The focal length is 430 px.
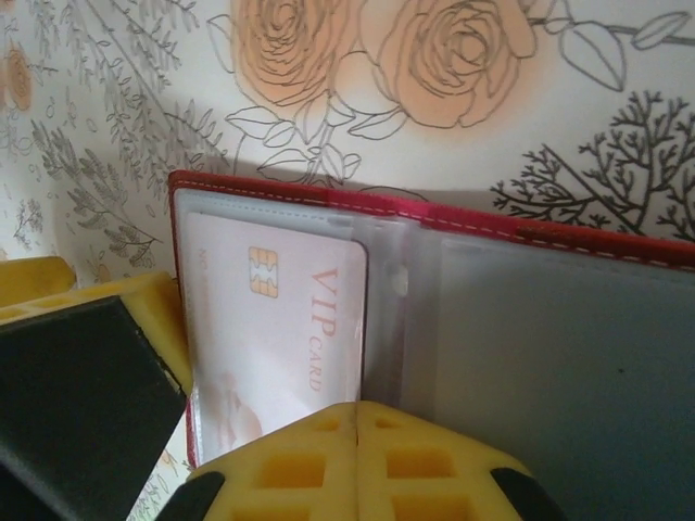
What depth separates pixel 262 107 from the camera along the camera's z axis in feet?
0.340

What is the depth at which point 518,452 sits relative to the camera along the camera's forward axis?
0.256 feet

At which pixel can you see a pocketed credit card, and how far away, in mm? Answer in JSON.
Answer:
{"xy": [272, 335], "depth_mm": 109}

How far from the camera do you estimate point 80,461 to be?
0.093m

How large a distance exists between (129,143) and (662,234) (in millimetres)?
152

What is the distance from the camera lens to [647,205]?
0.061 meters

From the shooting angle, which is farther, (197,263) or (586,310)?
(197,263)

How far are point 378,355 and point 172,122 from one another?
9.4 centimetres

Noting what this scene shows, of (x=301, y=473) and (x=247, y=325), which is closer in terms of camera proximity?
(x=301, y=473)

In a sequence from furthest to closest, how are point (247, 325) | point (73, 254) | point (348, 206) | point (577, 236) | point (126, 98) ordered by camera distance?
point (73, 254) > point (126, 98) > point (247, 325) > point (348, 206) > point (577, 236)

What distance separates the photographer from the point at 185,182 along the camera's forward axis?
12.5 cm

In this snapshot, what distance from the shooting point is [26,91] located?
0.630 feet

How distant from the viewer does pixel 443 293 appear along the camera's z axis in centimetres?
8.1

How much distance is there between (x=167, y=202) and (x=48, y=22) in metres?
0.099

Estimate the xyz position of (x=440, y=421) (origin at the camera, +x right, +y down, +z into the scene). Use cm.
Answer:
(1.8, 3.3, 8.7)

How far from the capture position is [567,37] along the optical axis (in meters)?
0.063

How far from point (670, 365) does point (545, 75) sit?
0.047 meters

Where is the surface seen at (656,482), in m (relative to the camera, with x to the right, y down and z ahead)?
(0.048, 0.035, 0.065)
